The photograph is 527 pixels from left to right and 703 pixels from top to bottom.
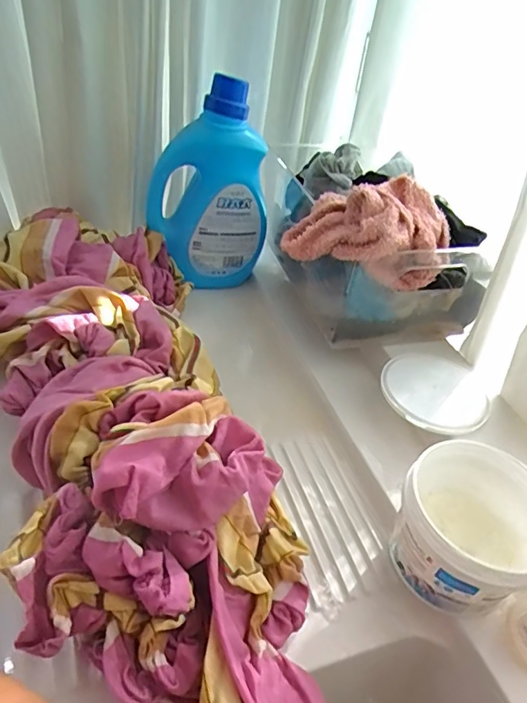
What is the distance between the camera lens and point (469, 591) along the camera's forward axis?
407mm

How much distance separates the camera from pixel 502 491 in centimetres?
47.4

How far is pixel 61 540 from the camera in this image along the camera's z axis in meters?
0.37

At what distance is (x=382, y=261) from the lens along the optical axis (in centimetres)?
56.9

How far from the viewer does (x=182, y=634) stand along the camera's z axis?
37.9cm

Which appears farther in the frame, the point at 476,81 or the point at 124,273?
the point at 476,81

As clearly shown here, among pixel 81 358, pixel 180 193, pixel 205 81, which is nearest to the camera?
pixel 81 358

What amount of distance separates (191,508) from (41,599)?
12.1 cm

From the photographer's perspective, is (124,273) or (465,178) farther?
(465,178)

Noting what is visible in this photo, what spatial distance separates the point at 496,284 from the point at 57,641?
1.766ft

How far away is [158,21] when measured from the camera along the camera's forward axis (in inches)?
27.24

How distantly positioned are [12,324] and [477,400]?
1.715ft

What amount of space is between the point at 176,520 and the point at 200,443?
0.187 feet

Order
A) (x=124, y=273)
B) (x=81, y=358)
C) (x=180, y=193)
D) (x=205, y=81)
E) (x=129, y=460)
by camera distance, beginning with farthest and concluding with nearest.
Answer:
(x=180, y=193)
(x=205, y=81)
(x=124, y=273)
(x=81, y=358)
(x=129, y=460)

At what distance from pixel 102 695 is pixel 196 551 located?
0.12 metres

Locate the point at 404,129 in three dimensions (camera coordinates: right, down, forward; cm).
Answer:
(22.7, -35.7, 83.5)

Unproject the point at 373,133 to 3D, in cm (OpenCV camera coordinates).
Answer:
(17.5, -34.4, 82.2)

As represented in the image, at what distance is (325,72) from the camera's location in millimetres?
800

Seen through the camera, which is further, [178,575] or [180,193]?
[180,193]

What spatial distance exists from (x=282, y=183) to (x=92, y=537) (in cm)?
57.0

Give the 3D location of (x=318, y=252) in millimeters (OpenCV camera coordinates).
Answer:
(59, -106, 554)

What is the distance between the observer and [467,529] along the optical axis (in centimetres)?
49.2

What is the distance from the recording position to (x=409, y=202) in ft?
1.91
